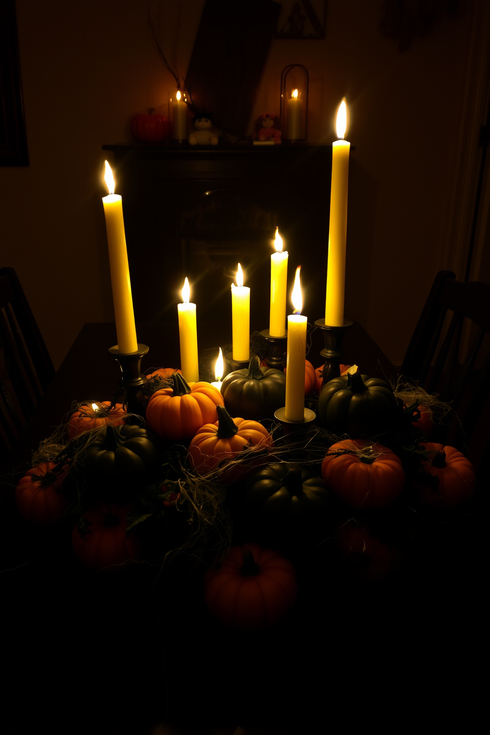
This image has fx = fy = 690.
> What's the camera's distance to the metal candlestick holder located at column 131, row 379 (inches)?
34.7 in from the camera.
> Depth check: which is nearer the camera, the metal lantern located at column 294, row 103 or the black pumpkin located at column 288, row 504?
The black pumpkin, it seems.
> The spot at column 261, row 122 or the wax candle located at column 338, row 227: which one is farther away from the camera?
It's the spot at column 261, row 122.
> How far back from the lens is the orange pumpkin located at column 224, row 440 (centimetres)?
About 77.1 cm from the camera.
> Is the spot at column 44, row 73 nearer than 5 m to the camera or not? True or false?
true
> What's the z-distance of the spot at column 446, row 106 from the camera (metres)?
About 2.740 m from the camera.
